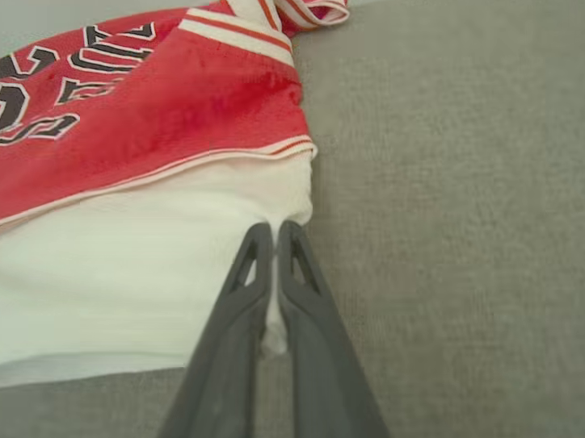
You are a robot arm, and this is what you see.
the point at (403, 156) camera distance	18.2 cm
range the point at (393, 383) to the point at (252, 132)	13.2 cm
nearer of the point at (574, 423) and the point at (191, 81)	The point at (574, 423)
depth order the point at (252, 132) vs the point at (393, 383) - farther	The point at (252, 132)
